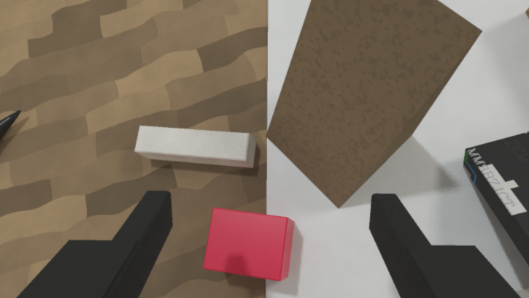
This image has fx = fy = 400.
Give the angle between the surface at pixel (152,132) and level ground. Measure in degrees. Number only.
0

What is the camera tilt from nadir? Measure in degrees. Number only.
17

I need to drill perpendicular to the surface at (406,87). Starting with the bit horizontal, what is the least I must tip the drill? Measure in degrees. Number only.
27

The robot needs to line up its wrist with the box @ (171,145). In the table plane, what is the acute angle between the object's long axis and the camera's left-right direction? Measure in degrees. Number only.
7

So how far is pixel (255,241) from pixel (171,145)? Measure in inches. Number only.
3

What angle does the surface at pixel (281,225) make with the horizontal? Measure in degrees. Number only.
0

